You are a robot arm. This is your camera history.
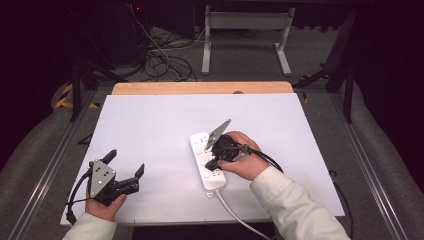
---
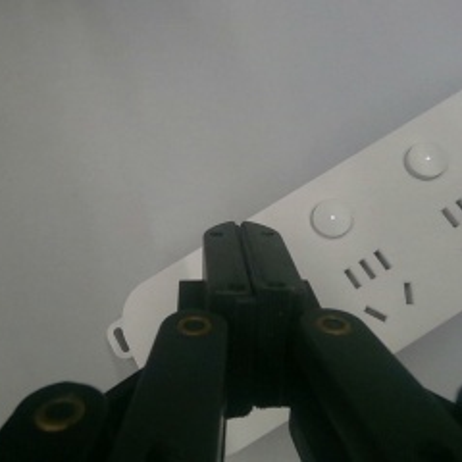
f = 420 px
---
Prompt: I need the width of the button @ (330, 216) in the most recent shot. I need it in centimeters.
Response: 1.5 centimetres

